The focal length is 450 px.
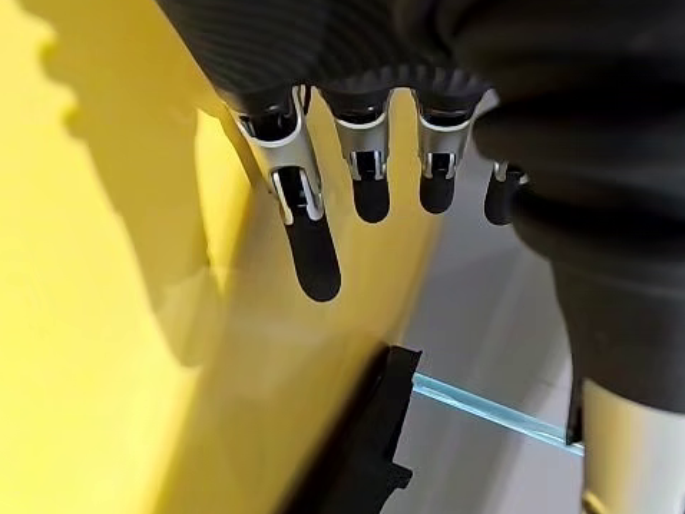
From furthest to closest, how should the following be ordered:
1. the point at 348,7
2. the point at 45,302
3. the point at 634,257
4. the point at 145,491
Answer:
the point at 145,491
the point at 45,302
the point at 348,7
the point at 634,257

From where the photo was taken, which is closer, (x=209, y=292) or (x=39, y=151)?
(x=39, y=151)

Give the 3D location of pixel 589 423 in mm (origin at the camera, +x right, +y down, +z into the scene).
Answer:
(36, 24, 60)

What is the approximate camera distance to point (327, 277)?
16.2 cm

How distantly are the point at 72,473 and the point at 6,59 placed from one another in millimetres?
89

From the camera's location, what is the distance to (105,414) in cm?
11.5

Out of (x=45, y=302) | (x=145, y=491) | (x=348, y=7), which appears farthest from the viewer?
(x=145, y=491)

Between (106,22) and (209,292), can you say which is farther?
(209,292)

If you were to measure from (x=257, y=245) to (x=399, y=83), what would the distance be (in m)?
0.079

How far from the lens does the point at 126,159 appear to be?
102 mm

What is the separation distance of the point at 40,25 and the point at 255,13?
34 mm

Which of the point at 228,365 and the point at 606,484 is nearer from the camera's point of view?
the point at 606,484

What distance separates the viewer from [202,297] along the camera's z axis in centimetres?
13.7

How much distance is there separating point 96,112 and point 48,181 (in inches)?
0.62

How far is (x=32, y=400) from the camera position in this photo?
96 mm

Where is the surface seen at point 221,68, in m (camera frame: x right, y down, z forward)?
(-0.022, -0.035, 0.092)

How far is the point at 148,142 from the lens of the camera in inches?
4.17

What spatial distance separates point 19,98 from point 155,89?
1.11 inches

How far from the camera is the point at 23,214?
3.39 inches

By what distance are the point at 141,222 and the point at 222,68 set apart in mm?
40

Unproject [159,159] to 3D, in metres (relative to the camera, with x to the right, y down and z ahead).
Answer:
(-0.040, -0.021, 0.110)

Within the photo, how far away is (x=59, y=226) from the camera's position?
0.093 m

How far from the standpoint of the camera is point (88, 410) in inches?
4.33
